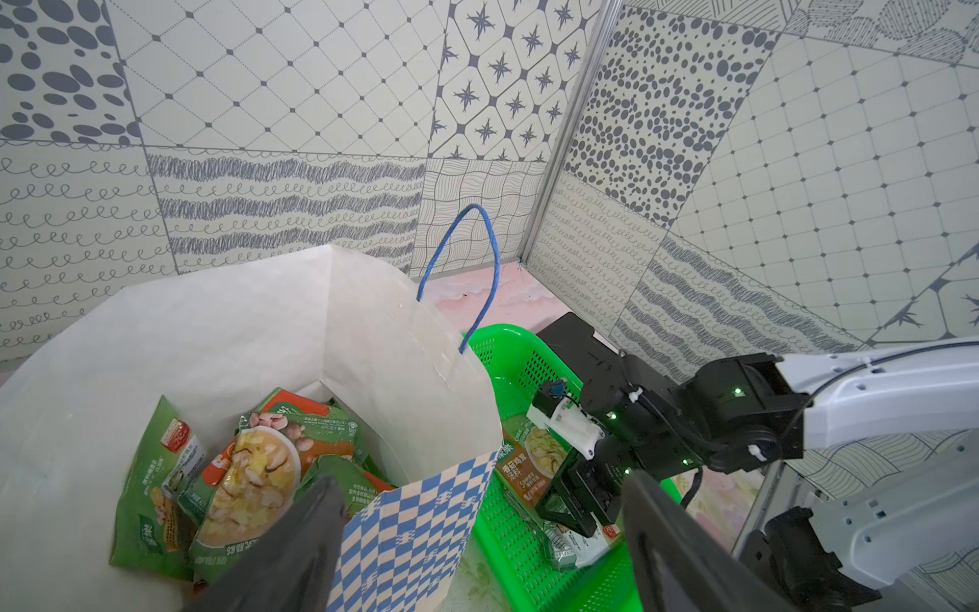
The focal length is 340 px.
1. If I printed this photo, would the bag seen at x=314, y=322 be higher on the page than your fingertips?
Yep.
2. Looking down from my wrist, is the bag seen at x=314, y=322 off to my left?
Yep
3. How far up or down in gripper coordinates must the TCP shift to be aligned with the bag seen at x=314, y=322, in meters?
It's 0.111 m down in the gripper's frame.
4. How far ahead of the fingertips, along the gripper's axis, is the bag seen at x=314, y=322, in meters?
Still 0.276 m.
